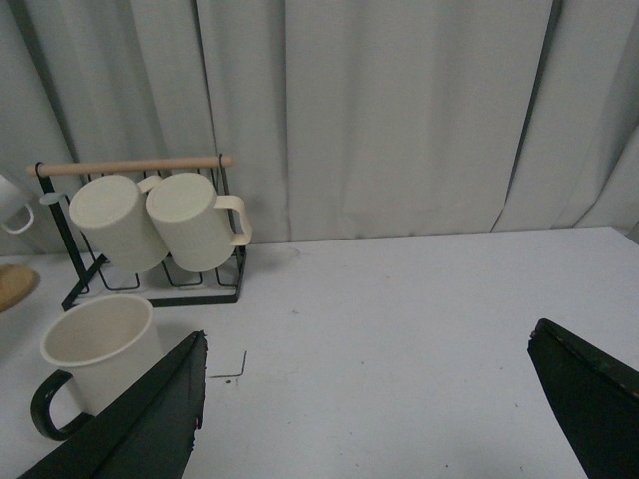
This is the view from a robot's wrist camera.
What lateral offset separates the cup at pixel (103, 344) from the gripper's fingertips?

I'd say 23.4 centimeters left.

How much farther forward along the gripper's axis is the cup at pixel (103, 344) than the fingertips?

22.6 centimeters ahead.

